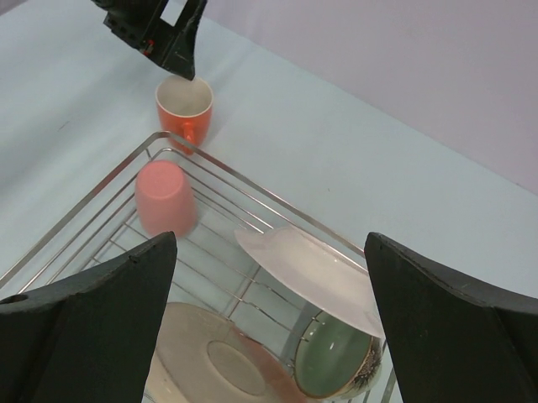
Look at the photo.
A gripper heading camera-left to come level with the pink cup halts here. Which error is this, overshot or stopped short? stopped short
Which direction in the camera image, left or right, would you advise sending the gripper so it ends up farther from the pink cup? right
